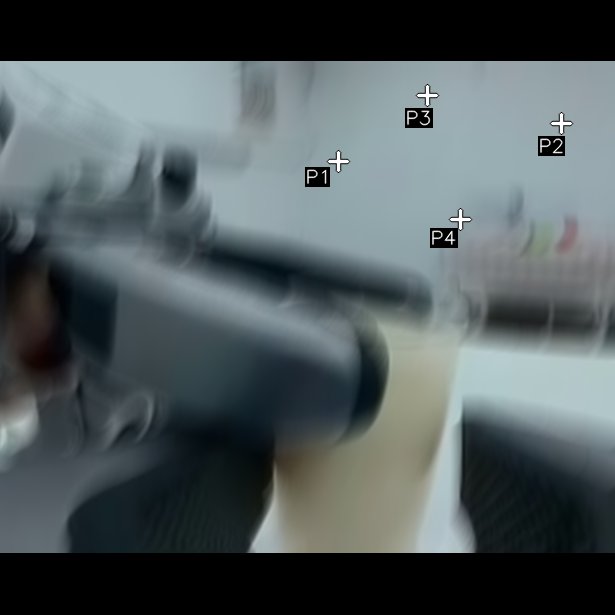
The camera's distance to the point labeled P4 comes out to 230 cm.
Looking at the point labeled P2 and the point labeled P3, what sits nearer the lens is the point labeled P2.
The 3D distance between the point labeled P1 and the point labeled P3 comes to 106 cm.
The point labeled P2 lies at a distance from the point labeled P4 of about 113 cm.
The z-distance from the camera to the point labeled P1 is 320 cm.
